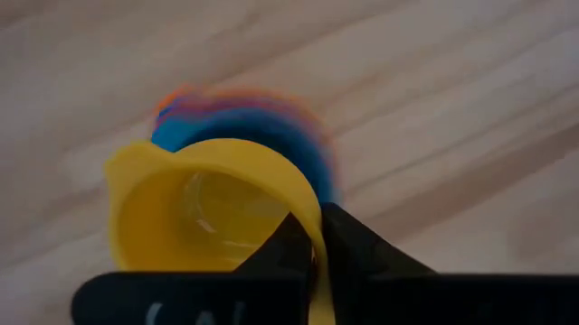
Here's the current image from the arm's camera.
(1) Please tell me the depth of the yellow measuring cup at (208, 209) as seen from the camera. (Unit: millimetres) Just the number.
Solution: 124
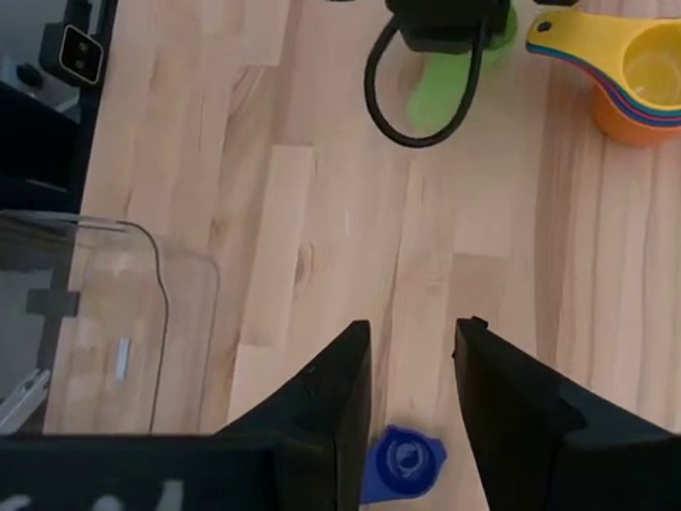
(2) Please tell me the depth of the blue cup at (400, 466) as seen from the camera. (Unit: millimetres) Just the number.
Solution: 368
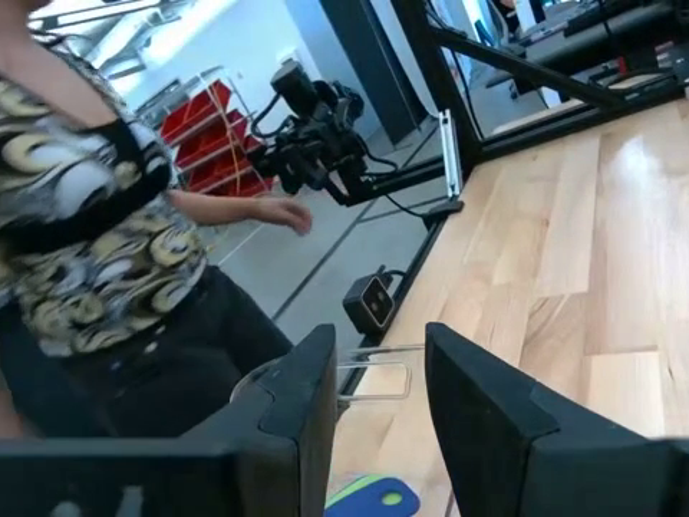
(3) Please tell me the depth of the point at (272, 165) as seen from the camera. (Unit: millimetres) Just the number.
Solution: 891
